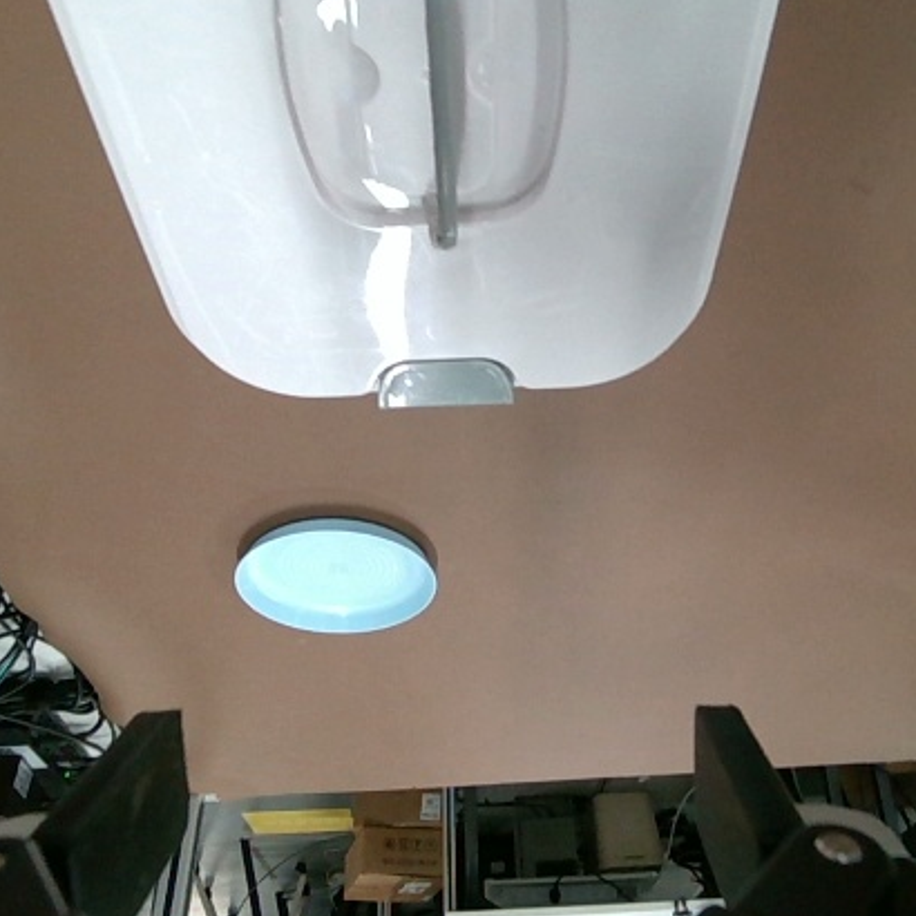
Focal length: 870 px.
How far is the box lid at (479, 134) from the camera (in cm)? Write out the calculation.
True size ≈ 23.9 cm
Endpoints: (99, 134), (747, 134)
Apparent size = 747 - 99 = 648 px
Depth = focal length · true size / apparent size = 870 · 23.9 / 648 = 32.1 cm
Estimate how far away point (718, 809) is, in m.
0.13
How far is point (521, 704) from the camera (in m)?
1.09
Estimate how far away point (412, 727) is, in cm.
112.6
